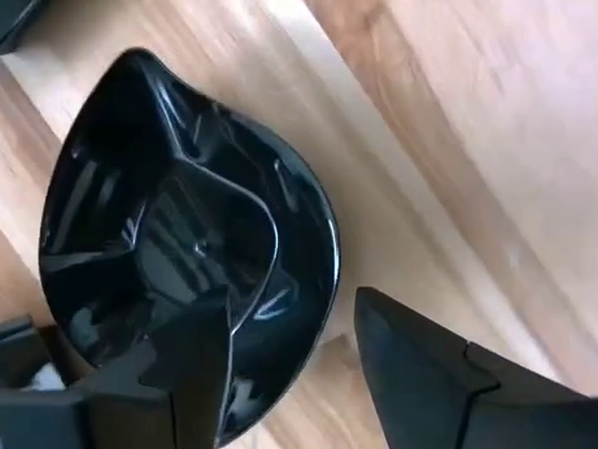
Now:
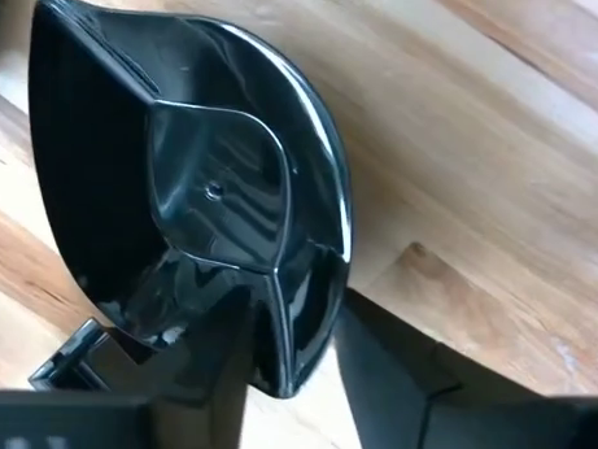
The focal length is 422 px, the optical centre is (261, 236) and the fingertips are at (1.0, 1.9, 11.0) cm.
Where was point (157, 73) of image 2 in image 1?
[198, 141]
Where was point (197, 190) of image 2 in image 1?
[187, 241]
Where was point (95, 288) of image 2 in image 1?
[66, 296]
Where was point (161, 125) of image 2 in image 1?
[179, 177]
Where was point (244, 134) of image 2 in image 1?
[248, 213]
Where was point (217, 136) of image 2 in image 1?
[223, 206]
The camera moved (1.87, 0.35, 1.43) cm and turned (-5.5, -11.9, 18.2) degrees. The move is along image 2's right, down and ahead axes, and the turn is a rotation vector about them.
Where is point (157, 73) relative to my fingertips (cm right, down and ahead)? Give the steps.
Same point in image 1: (198, 141)
Lens distortion: small
Corrected for the turn = (198, 141) rotated by (5.5, 11.9, -18.2) degrees = (251, 111)
Parallax in x = 251 - 157 = 94 px
Pixels from centre = 251 - 261 = -10 px
Depth = (focal length * move right - pixels from centre * move ahead) / parallax = (422 * 1.87 - (-10) * 1.43) / 94 = (789.14 - (-14.3)) / 94 = 803.44 / 94 = 8.5 cm
Right of the camera = (x - centre x) * depth / focal length = (157 - 261) * 8.5 / 422 = -2.1 cm
Down from the camera = (y - centre y) * depth / focal length = (73 - 236) * 8.5 / 422 = -3.3 cm
From the fingertips = (right, down, depth) - fingertips = (-2.1, -3.3, 8.5) - (1.0, 1.9, 11.0) = (-3.1, -5.2, -2.5) cm
Between the fingers? no
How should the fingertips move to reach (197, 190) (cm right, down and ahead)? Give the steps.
Same point in image 1: (187, 241)
Lens distortion: small
Corrected for the turn = (187, 241) rotated by (5.5, 11.9, -18.2) degrees = (273, 210)
Parallax in x = 273 - 197 = 76 px
Pixels from centre = 273 - 261 = 12 px
Depth = (focal length * move right - pixels from centre * move ahead) / parallax = (422 * 1.87 - 12 * 1.43) / 76 = (789.14 - 17.16) / 76 = 771.98 / 76 = 10.2 cm
Right of the camera = (x - centre x) * depth / focal length = (197 - 261) * 10.2 / 422 = -1.5 cm
Down from the camera = (y - centre y) * depth / focal length = (190 - 236) * 10.2 / 422 = -1.1 cm
From the fingertips = (right, down, depth) - fingertips = (-1.5, -1.1, 10.2) - (1.0, 1.9, 11.0) = (-2.5, -3.0, -0.8) cm
Between the fingers? no
